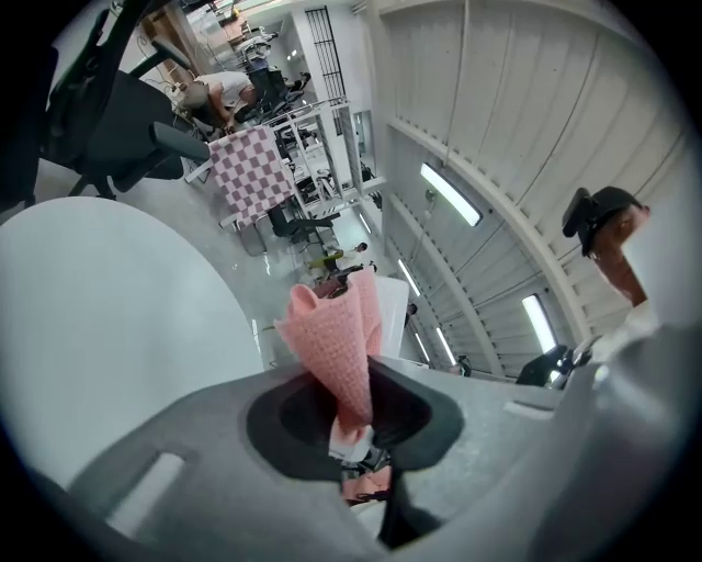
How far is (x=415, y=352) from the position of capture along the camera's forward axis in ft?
12.637

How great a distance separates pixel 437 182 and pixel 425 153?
802 millimetres

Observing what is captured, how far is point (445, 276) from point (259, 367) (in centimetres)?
345.3

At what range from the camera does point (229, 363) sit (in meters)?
0.249

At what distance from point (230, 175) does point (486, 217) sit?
2.838 metres

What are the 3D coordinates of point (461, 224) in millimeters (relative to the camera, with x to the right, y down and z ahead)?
(1768, -872, 2290)

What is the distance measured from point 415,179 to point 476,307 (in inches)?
108.28

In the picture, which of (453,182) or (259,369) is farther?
(453,182)

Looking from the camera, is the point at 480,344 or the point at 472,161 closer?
the point at 472,161

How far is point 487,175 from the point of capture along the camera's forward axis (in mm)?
1460

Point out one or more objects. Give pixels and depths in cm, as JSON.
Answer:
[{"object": "cloth", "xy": [335, 341], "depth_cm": 6.9}]

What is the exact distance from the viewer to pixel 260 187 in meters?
1.128

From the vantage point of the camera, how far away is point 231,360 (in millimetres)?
257

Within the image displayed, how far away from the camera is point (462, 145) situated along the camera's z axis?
1.541m

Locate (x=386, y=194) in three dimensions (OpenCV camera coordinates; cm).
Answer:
(90.7, -211.2, 384.2)

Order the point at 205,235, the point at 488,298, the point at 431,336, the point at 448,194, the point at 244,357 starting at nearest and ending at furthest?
1. the point at 244,357
2. the point at 205,235
3. the point at 448,194
4. the point at 488,298
5. the point at 431,336

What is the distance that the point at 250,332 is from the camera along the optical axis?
0.346 m

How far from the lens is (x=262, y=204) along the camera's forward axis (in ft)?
4.045
